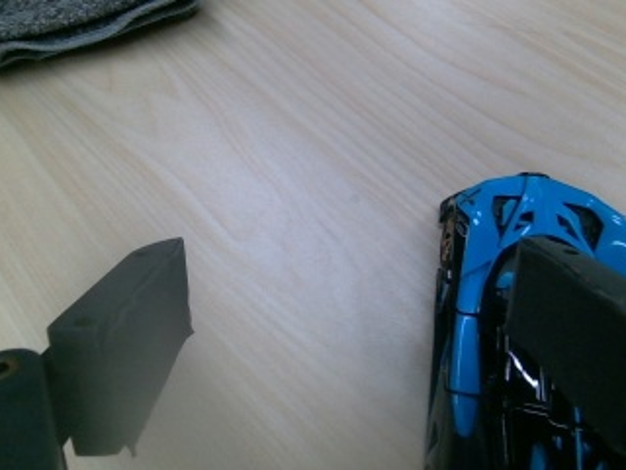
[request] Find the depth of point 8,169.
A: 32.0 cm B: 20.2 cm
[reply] B
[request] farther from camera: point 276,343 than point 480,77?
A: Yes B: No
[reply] B
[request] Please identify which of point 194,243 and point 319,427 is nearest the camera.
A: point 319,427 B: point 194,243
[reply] A
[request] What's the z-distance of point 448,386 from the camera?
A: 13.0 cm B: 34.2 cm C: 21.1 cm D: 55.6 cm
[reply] A
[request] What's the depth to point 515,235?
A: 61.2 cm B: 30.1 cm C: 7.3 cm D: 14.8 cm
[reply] D
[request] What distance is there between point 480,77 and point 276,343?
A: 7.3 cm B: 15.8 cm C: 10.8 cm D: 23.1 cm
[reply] B
